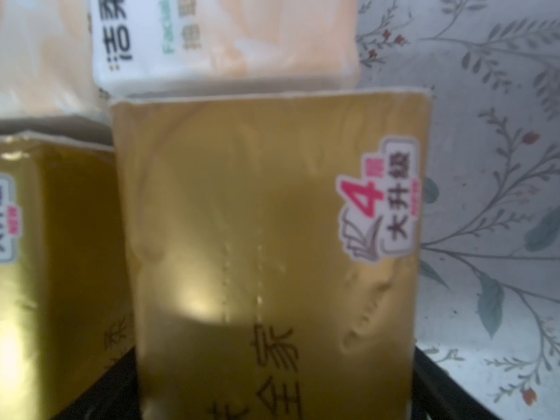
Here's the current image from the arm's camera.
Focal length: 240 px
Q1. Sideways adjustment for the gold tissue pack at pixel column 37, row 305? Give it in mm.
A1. 74 mm to the left

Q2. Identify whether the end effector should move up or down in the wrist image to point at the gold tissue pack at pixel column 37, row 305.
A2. up

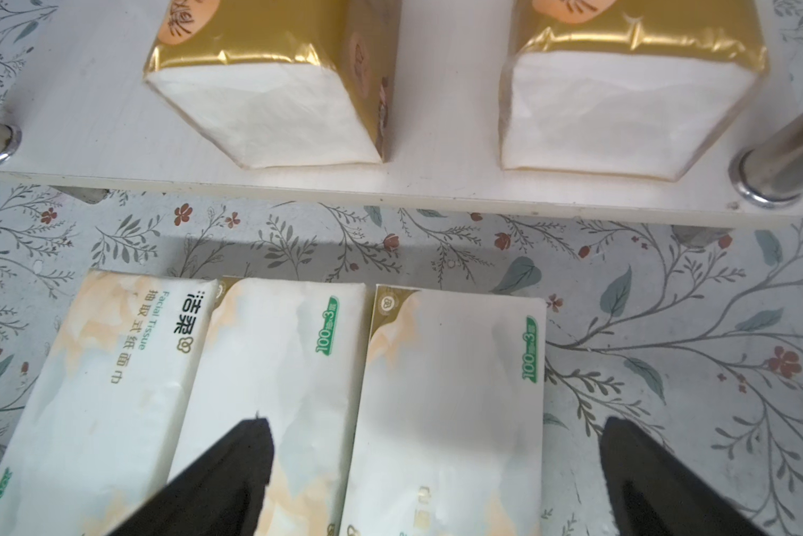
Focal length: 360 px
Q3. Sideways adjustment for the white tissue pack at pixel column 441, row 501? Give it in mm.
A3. 2 mm to the right

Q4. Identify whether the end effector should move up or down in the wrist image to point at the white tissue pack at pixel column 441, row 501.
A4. down

